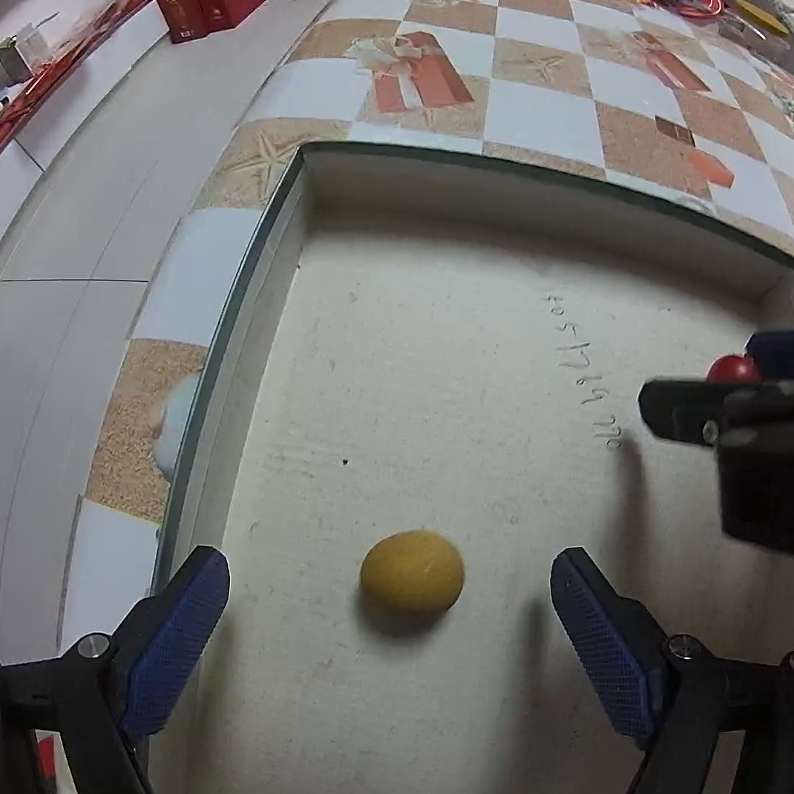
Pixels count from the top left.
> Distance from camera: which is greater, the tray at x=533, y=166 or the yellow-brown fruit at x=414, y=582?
the tray
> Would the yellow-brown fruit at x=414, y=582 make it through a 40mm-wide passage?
yes
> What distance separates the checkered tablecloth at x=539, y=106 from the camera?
about 19.3cm
